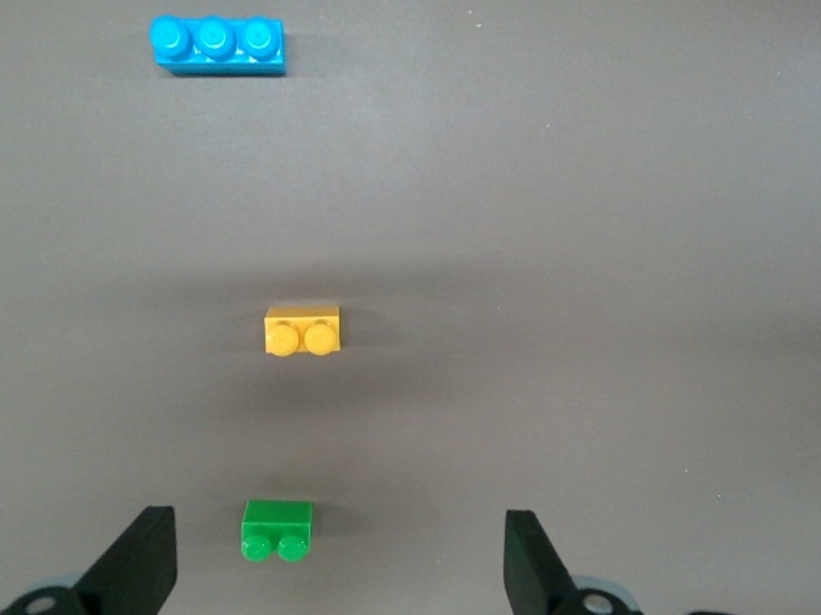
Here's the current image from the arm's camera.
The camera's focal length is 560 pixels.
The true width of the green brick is 6.4 centimetres.
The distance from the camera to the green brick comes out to 51.0 centimetres.
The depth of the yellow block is 46.8 centimetres.
